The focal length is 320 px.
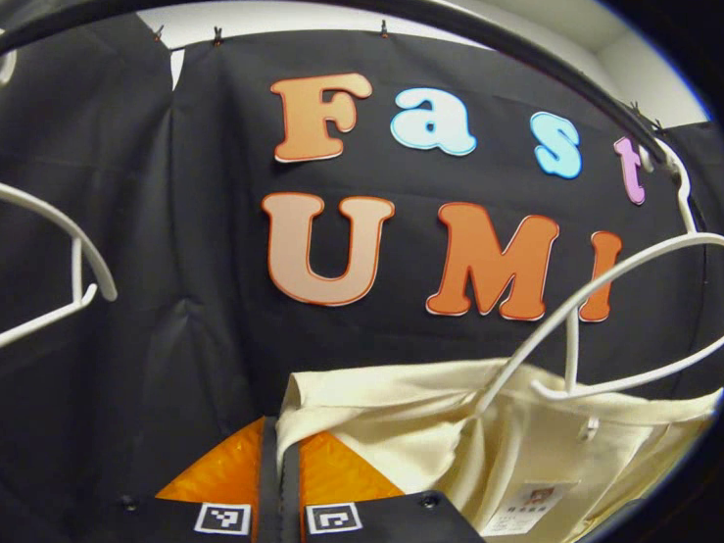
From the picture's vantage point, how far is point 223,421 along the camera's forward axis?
2.600 ft

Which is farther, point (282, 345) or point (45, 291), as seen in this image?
point (282, 345)

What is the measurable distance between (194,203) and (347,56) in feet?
2.232

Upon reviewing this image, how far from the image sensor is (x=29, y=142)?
245 mm

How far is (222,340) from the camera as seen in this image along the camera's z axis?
0.767 meters

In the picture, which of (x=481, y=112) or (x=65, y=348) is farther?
(x=481, y=112)

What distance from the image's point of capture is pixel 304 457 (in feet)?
0.330

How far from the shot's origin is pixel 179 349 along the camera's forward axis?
0.681m

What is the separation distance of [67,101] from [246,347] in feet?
2.731

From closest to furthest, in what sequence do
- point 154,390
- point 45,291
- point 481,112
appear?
point 45,291 < point 154,390 < point 481,112

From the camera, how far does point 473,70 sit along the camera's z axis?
75.7 cm

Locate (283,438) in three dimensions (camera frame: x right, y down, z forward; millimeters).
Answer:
(-27, 78, 108)

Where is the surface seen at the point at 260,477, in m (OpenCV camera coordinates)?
(-0.029, 0.081, 0.082)

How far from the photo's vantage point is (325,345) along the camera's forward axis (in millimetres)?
757

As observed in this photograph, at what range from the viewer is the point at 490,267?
0.740 meters

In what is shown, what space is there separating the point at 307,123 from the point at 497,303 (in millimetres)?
704

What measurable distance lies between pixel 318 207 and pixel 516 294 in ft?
1.835
